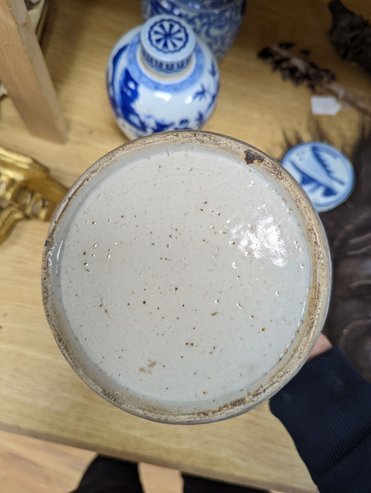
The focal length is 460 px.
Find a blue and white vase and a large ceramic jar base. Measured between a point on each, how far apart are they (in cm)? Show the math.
Blue and white vase: pixel (162, 78), depth: about 32.4 cm
Large ceramic jar base: pixel (186, 276), depth: about 26.8 cm
Gap across the image: about 13.7 cm
Depth gap = 32.4 - 26.8 = 5.6 cm
Total distance = sqrt(gap across the image^2 + depth gap^2) = sqrt(13.7^2 + 5.6^2) = 14.8 cm
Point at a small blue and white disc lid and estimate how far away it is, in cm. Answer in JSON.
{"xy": [321, 173], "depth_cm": 40.4}
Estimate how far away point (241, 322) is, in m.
0.26
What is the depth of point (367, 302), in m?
0.41
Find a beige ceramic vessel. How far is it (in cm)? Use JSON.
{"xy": [314, 300], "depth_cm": 26.3}
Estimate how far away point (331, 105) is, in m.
0.43
